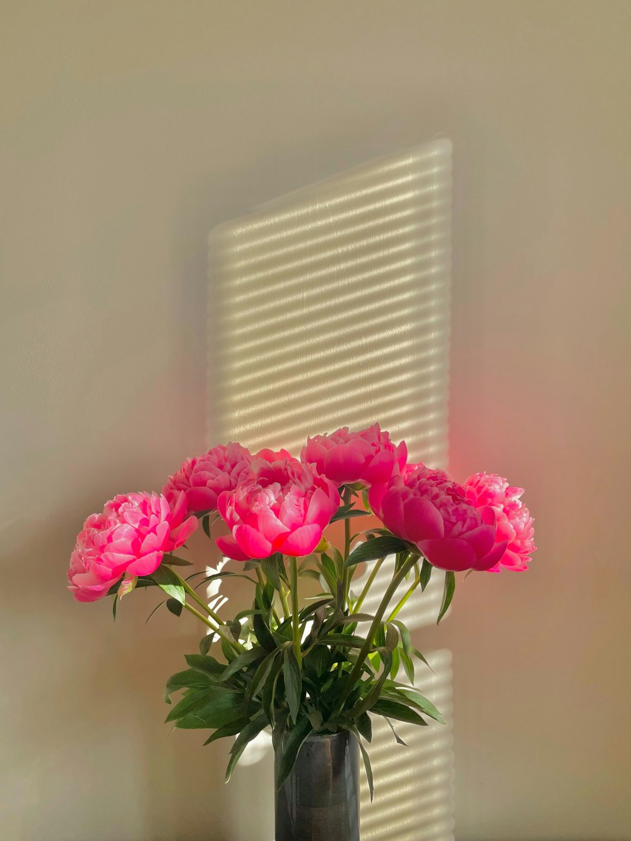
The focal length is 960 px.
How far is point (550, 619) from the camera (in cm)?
117.0
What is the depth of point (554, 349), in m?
1.171
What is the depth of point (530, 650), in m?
1.170
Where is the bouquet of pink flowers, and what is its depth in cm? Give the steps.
Position in the image: (290, 548)
Edge pixels: (78, 599), (532, 532)
Size in the image = sqrt((532 - 78)^2 + (599 - 532)^2) = 459 px
Real size: about 47.0 cm
Depth = focal length * real size / size in the image = 960 * 47.0 / 459 = 98.3 cm
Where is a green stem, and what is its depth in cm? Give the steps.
Position in the image: (375, 630)
Edge pixels: (337, 711), (408, 559)
Size in the image = sqrt((408 - 337)^2 + (711 - 559)^2) = 168 px
Real size: about 17.1 cm
Depth = focal length * real size / size in the image = 960 * 17.1 / 168 = 97.7 cm
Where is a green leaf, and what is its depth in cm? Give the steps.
Position in the image: (292, 682)
Edge pixels: (289, 646), (294, 723)
Size in the image = sqrt((294 - 289)^2 + (723 - 646)^2) = 77 px
Real size: about 7.6 cm
Depth = focal length * real size / size in the image = 960 * 7.6 / 77 = 94.8 cm
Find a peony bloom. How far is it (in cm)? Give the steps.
Position in the image: (125, 542)
Edge pixels: (68, 580), (184, 501)
Size in the image = sqrt((184 - 68)^2 + (580 - 501)^2) = 140 px
Real size: about 13.9 cm
Depth = focal length * real size / size in the image = 960 * 13.9 / 140 = 95.3 cm
